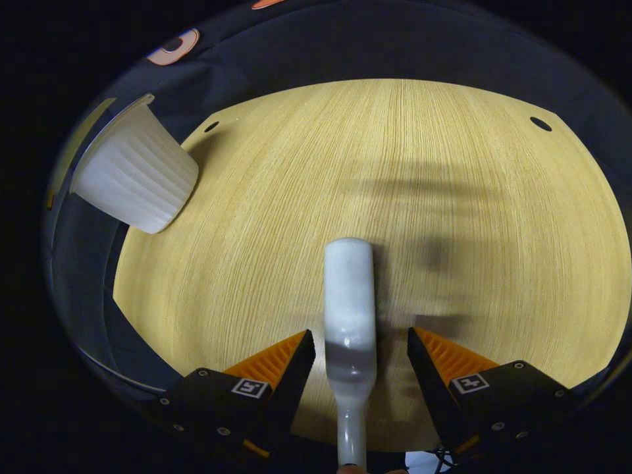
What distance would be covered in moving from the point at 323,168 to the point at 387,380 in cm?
27.4

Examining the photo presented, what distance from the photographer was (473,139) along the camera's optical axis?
8.10 inches

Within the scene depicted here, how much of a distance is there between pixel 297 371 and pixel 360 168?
9.44 inches

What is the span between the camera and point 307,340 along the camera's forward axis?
13.7cm

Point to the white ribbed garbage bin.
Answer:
(135, 176)

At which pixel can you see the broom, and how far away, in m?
(349, 310), 0.141 m

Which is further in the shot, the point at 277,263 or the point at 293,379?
the point at 277,263

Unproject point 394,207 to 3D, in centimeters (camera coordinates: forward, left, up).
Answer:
(20.2, -7.8, 3.5)

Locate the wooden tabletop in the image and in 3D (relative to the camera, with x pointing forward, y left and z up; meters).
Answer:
(457, 184), at (0.188, -0.152, 0.069)

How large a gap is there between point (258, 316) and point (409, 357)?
0.495 ft

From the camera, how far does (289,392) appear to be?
0.086 m

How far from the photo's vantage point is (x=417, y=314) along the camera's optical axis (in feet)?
0.500

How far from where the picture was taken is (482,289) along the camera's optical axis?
138 millimetres

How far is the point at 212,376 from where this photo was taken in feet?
0.246

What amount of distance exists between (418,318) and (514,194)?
0.195 meters

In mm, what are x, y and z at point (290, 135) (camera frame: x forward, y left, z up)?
(319, 50, 194)

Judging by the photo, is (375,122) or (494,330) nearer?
(494,330)

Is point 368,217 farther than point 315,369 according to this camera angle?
Yes

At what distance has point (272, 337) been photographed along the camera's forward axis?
18.6cm

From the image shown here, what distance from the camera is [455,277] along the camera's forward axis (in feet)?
0.501
